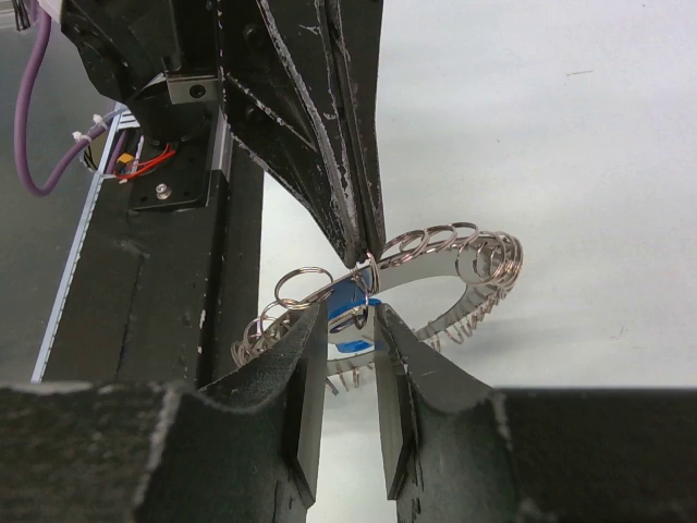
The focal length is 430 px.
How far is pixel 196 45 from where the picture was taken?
0.161m

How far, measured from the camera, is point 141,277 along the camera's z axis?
13.72 inches

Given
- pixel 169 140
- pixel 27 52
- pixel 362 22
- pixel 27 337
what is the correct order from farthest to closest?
pixel 27 52 > pixel 169 140 > pixel 27 337 > pixel 362 22

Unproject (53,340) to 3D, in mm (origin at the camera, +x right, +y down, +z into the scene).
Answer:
(-233, 59, 327)

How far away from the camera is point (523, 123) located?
396 mm

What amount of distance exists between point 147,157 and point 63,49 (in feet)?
0.935

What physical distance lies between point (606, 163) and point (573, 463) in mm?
401

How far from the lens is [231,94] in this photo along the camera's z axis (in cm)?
15.4

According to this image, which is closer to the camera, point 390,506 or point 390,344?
point 390,506

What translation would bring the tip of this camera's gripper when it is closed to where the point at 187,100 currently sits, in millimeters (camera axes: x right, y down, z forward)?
(-65, -83, 20)

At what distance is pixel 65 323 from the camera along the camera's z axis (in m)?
0.334

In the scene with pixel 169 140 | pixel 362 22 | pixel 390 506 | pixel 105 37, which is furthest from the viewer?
pixel 169 140

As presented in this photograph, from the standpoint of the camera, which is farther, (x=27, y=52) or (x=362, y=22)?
(x=27, y=52)

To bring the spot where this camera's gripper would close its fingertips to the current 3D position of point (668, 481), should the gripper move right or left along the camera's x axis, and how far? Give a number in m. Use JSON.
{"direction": "right", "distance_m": 0.024}

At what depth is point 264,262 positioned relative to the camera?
349mm

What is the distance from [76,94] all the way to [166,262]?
30.1cm

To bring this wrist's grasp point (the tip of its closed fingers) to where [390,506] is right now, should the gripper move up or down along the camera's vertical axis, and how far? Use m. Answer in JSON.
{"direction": "down", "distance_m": 0.031}

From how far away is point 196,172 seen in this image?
1.294 ft

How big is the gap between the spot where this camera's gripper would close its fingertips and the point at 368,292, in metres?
0.016

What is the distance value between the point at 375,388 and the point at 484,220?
162 mm

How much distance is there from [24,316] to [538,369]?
0.403 m

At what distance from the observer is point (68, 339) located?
0.326 meters

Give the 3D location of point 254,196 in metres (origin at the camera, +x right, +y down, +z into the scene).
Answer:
(-0.091, -0.062, 0.391)

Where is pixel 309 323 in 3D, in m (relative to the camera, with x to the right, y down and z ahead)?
(-0.012, 0.017, 0.121)

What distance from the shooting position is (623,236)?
327mm

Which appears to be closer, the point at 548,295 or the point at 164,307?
the point at 548,295

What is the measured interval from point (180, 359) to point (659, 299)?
348mm
